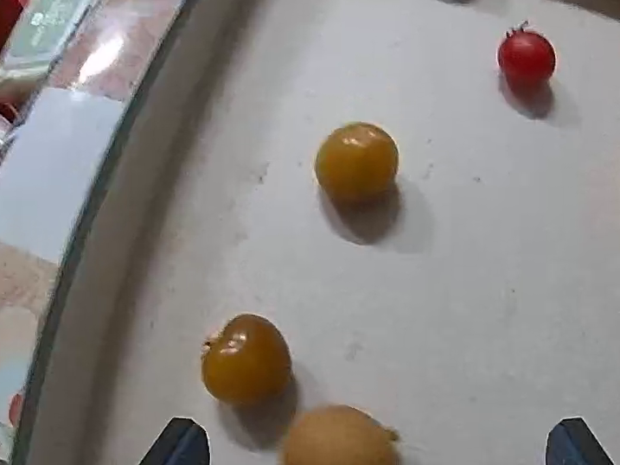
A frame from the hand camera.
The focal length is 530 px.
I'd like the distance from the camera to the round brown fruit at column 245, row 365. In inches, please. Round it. 5
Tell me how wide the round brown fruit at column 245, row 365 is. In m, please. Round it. 0.02
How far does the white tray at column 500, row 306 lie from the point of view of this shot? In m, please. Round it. 0.15
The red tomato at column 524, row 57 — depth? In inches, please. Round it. 6
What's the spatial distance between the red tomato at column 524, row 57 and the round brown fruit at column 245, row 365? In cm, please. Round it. 13
